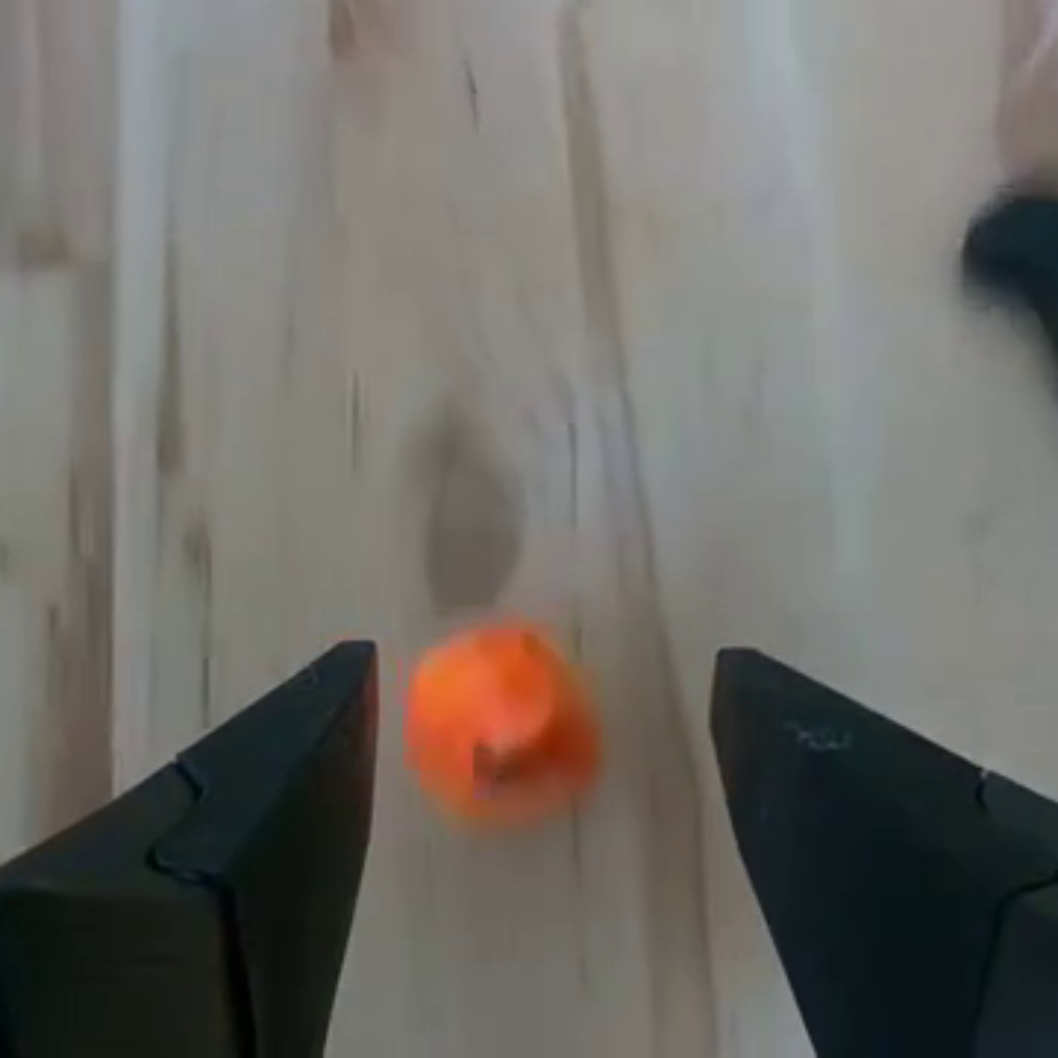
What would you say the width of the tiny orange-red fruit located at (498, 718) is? Roughly 2.8 cm
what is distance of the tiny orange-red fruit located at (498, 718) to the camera Roughly 13.0 cm
